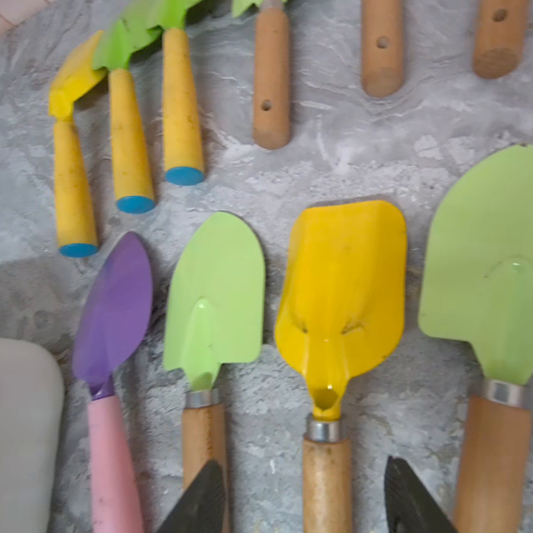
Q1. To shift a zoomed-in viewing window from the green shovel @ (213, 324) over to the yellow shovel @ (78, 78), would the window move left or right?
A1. left

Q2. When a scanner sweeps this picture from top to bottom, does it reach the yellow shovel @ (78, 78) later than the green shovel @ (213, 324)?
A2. no

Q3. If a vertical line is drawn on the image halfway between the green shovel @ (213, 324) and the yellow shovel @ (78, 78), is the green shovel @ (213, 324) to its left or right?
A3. right

